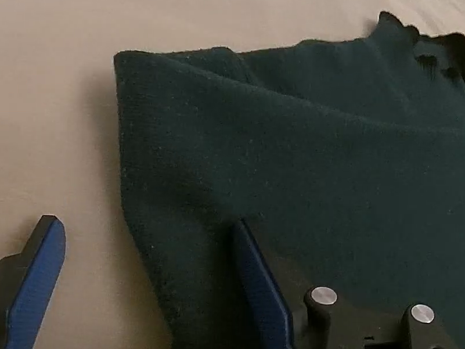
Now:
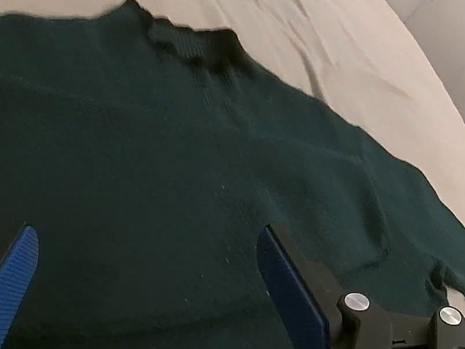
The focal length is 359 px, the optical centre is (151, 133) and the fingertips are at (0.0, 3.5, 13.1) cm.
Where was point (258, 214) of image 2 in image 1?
out of view
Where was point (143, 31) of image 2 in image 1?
[411, 48]
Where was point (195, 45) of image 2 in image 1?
[443, 54]
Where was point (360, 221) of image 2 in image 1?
out of view
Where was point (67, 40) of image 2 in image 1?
[365, 65]
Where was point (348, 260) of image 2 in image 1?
out of view
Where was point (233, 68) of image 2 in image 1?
out of view
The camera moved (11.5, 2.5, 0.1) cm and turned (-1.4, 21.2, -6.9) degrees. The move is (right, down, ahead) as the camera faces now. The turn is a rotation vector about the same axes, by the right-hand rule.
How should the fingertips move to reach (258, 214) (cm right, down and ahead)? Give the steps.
Same point in image 1: out of view, so can't triangulate
Estimated depth ~ 19.6 cm
Right of the camera ~ 6.1 cm
Down from the camera ~ 4.6 cm
Offset = (right, down, depth) - fingertips = (6.1, 4.6, 19.6) - (0.0, 3.5, 13.1) = (6.1, 1.1, 6.5) cm
Between the fingers? no
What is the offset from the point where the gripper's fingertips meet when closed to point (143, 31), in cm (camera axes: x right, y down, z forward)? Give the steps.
Same point in image 1: (411, 48)
Lens distortion: too large to triangulate
Estimated depth ~ 27.2 cm
Right of the camera ~ -0.7 cm
Down from the camera ~ -8.0 cm
Offset = (right, down, depth) - fingertips = (-0.7, -8.0, 27.2) - (0.0, 3.5, 13.1) = (-0.7, -11.5, 14.1) cm
Between the fingers? no
